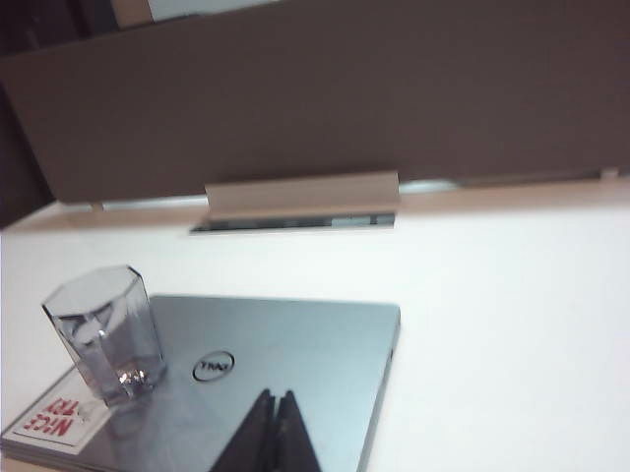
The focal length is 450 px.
Prompt: Can the camera see the laptop right now? True or false?
Response: true

